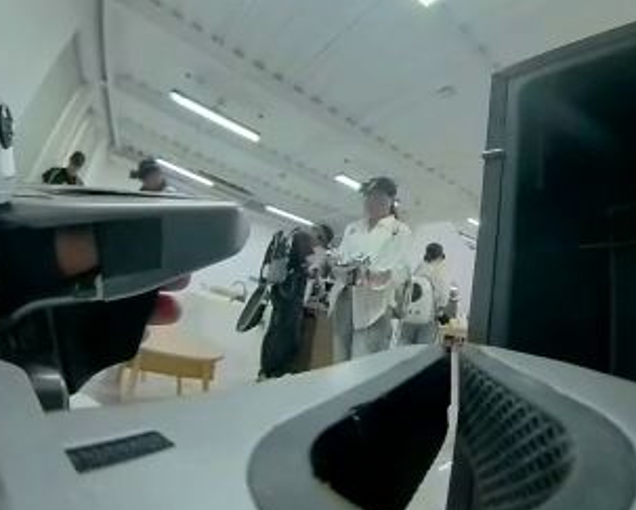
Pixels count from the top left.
Question: Find the distance between the surface at x=284, y=351 and the camera. I need it in feet. Format: JSON
Answer: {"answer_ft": 9.6}

Question: Find the depth of the surface at x=255, y=49. I need it in feet. Format: JSON
Answer: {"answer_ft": 10.1}

Question: If I'm looking through this camera, how far away is the surface at x=359, y=147, in feet? Format: JSON
Answer: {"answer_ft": 14.0}

Question: Which object has the greater depth, the surface at x=404, y=40 or the surface at x=462, y=112? Format: JSON
Answer: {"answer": "surface at x=462, y=112"}

Question: Which is at less depth: the surface at x=441, y=126 or the surface at x=217, y=30? Format: JSON
Answer: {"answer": "surface at x=217, y=30"}

Question: How far apart, point to point, are the surface at x=217, y=30 and the surface at x=462, y=112, in feet? Format: JSON
Answer: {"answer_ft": 9.2}

